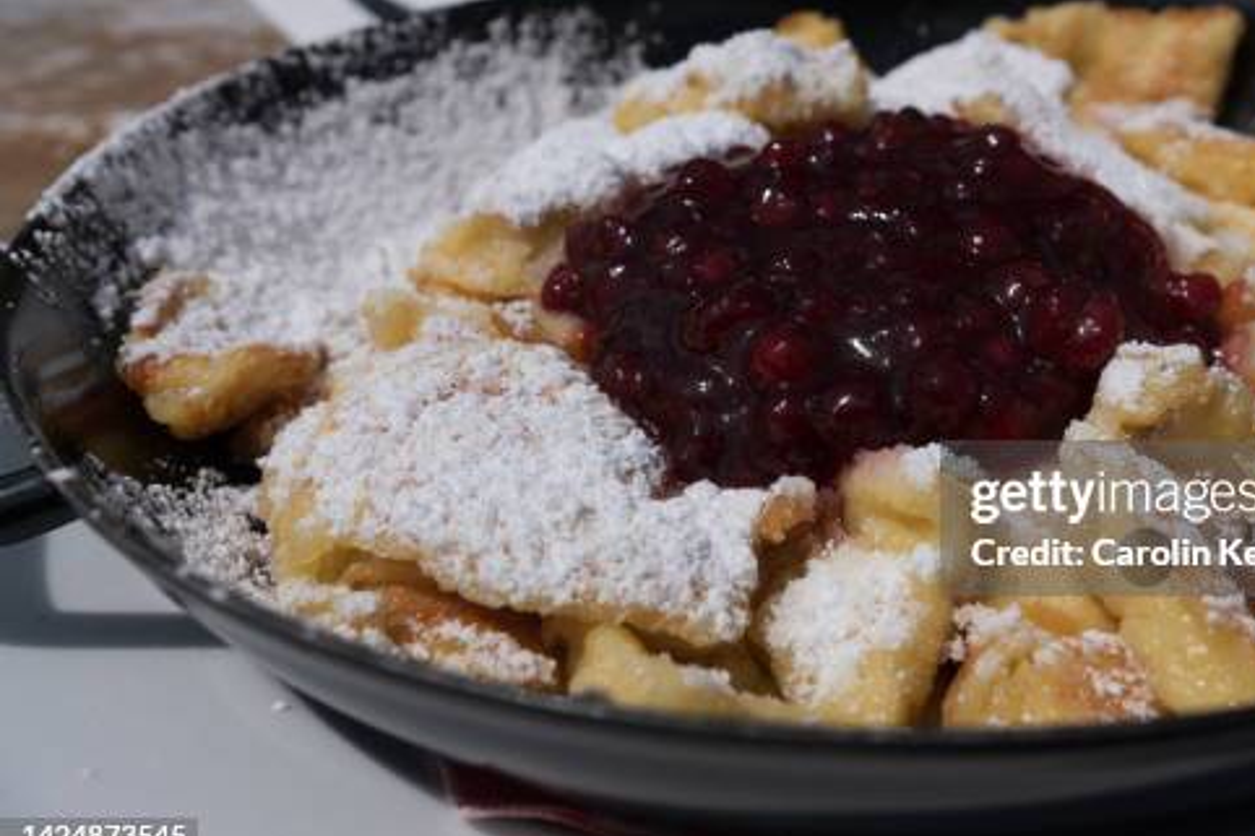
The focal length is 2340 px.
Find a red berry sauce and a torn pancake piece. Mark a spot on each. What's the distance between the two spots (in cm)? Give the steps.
Red berry sauce: at (865, 298), depth ≈ 39.2 cm
Torn pancake piece: at (511, 493), depth ≈ 35.8 cm
Gap across the image ≈ 6.3 cm
Depth gap = 39.2 − 35.8 = 3.4 cm
Straight-line distance = √(gap across the image² + depth gap²) = √(6.3² + 3.4²) = 7.2 cm
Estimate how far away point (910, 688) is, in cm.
34.5
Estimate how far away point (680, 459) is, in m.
0.384
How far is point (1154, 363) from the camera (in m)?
0.374
